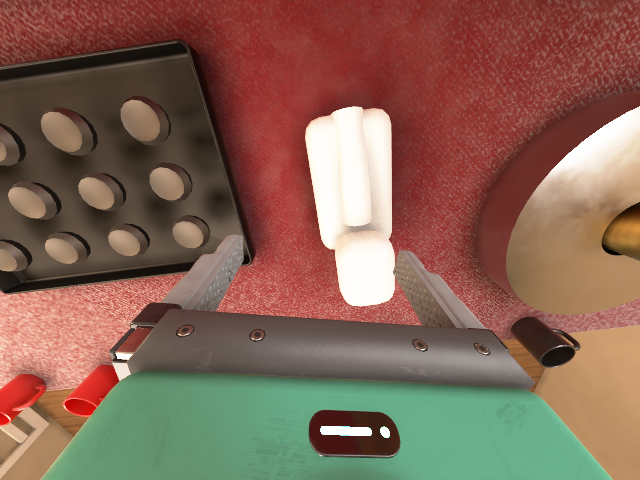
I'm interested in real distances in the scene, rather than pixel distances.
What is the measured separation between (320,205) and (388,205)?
0.367ft

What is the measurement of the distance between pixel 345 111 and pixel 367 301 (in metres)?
0.276

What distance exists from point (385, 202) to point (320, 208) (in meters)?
0.106

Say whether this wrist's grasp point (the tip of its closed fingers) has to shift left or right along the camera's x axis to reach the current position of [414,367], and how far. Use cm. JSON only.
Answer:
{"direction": "right", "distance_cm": 2.6}

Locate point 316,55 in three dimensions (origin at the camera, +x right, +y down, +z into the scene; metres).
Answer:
(-0.005, -0.267, 0.328)

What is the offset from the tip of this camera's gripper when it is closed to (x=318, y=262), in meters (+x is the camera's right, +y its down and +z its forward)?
(-0.004, 0.037, 0.316)

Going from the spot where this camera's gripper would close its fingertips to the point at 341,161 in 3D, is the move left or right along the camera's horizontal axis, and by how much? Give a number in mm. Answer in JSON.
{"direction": "right", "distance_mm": 30}

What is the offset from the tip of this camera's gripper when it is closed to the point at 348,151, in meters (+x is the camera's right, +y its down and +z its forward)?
(0.039, -0.135, 0.153)

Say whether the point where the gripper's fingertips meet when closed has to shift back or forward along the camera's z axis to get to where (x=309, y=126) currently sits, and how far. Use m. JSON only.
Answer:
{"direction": "forward", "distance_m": 0.162}

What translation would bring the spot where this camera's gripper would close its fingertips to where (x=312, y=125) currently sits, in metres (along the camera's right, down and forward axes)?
(-0.012, -0.174, 0.158)

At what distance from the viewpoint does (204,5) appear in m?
0.302

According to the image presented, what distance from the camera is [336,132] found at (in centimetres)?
31.9

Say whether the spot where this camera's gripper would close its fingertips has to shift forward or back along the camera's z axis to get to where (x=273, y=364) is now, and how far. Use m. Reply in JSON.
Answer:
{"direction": "back", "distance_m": 0.105}

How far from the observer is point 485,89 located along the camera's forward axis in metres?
0.353

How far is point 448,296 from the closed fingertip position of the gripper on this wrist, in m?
0.083

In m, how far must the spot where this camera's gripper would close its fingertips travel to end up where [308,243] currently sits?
0.297

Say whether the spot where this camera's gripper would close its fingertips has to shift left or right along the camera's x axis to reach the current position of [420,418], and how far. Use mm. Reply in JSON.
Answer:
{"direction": "right", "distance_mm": 22}

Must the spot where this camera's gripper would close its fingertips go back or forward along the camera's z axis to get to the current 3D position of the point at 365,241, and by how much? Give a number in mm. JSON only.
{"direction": "forward", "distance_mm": 167}

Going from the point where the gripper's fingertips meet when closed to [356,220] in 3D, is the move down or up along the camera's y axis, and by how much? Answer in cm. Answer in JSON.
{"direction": "up", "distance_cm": 4.1}

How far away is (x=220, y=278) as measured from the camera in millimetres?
119
